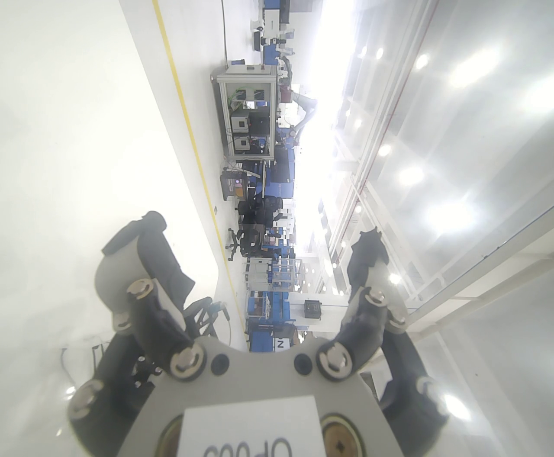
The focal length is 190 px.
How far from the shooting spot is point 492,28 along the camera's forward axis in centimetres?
281.8

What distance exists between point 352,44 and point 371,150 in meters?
3.026

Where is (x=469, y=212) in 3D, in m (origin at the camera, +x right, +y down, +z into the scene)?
(3.035, -0.220, 2.888)

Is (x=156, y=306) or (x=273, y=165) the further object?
(x=273, y=165)

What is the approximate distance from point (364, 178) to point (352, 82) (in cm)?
298.7

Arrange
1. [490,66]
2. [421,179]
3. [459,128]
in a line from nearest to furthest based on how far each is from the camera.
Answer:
1. [490,66]
2. [459,128]
3. [421,179]

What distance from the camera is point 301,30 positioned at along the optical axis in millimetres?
5283

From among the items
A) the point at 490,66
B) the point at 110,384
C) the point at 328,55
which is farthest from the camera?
the point at 328,55

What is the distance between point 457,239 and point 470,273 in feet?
3.518

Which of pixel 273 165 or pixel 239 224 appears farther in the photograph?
pixel 239 224

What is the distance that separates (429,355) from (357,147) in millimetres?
5667

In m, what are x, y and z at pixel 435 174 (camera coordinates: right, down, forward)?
(3.322, -1.036, 3.792)

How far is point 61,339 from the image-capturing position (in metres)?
0.247

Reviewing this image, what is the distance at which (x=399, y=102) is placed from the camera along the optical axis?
4.688 m

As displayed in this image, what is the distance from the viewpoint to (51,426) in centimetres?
23.7

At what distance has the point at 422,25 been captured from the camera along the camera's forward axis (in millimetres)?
3962

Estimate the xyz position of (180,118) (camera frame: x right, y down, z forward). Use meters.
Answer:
(-0.787, -0.989, 1.767)

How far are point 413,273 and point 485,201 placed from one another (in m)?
2.234

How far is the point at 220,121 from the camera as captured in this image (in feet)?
9.830

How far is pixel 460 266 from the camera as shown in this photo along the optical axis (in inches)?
121.99

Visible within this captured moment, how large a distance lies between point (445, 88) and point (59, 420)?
5.613 metres

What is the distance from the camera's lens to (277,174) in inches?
148.92

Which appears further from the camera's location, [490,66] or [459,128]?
[459,128]
